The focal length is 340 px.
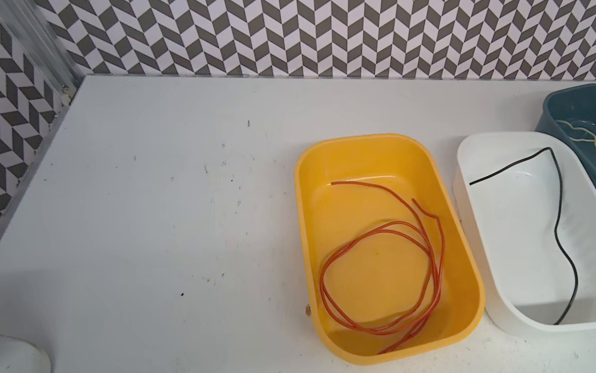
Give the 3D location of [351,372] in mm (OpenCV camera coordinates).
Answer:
(53, 173, 324)

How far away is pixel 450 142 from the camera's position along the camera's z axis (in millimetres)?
498

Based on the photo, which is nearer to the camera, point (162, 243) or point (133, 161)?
point (162, 243)

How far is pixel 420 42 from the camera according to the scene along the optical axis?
58.4cm

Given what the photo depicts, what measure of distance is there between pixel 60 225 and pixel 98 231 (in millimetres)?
44

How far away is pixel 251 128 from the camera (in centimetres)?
55.0

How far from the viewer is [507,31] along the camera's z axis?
1.802 feet

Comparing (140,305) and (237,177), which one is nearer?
(140,305)

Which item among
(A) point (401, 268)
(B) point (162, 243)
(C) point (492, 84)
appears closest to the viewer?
(A) point (401, 268)

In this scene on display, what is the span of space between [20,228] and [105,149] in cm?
12.2

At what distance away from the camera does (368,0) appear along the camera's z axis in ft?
1.79

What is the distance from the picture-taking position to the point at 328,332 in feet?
1.14

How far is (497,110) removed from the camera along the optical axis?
542 mm

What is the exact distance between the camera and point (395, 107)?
21.75 inches

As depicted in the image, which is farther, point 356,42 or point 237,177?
point 356,42

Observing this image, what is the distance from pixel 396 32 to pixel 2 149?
587 millimetres

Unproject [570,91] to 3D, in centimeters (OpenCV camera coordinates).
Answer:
(43.5, -14.7, 46.9)

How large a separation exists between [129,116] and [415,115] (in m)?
0.43

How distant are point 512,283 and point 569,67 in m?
0.48

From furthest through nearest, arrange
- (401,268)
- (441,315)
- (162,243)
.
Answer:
(162,243) > (401,268) > (441,315)

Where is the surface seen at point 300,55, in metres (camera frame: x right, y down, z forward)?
(0.013, -0.211, 0.624)

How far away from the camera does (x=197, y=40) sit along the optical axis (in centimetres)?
62.2

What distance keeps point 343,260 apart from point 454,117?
316 millimetres
